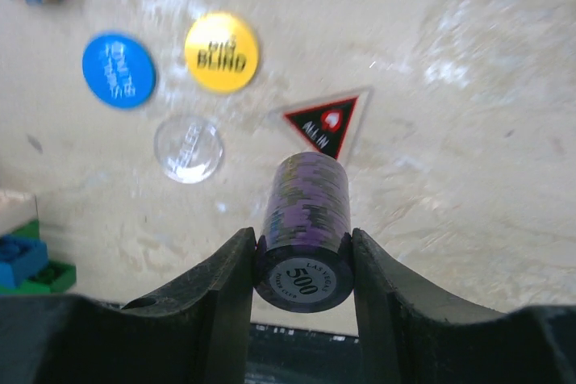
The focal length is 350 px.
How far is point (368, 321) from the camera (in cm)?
11.2
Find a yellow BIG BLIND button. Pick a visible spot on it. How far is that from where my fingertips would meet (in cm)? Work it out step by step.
Where the fingertips would meet: pixel (302, 257), depth ≈ 14.8 cm
Yellow BIG BLIND button: pixel (221, 44), depth ≈ 23.1 cm
Ahead = object depth − fingertip depth = 23.1 − 14.8 = 8.3 cm
Right of the fingertips ≈ -5.5 cm
Down from the fingertips ≈ -12.6 cm
Straight-line distance = √(ahead² + right² + down²) = √(8.3² + (-5.5)² + (-12.6)²) = 16.1 cm
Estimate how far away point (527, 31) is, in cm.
22.1
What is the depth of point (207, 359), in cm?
6.9
